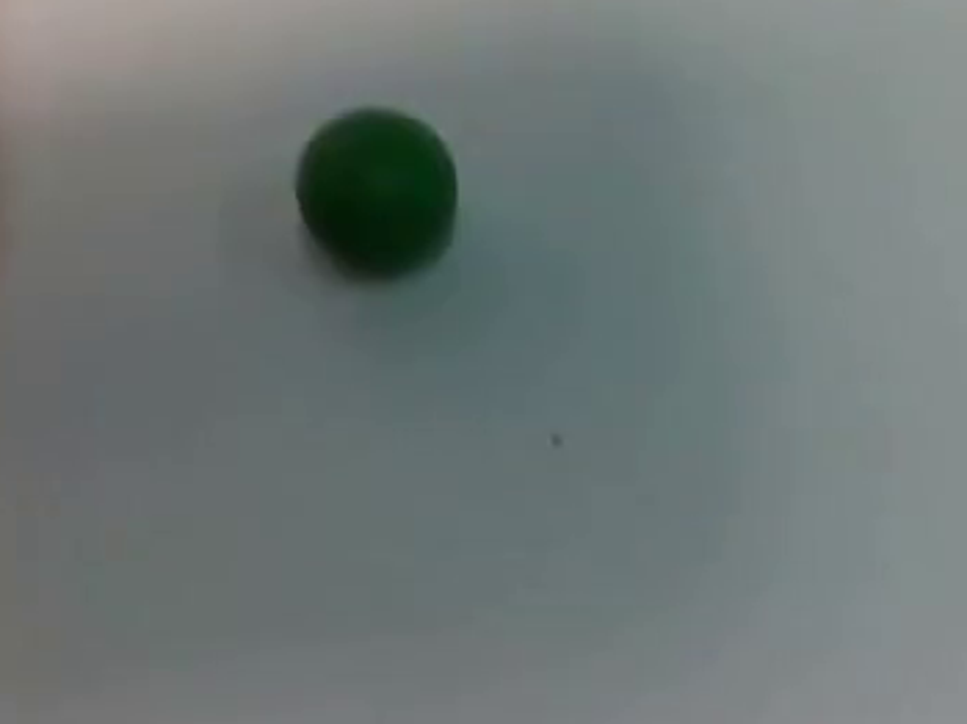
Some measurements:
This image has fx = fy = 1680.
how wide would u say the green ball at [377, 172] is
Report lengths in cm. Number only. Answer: 4.2
